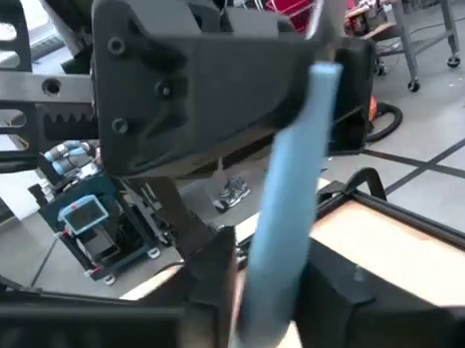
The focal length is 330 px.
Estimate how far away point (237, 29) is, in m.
0.111
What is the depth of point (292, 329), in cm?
52.6
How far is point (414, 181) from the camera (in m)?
2.171
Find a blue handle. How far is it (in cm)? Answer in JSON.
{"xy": [289, 191], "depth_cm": 7.2}
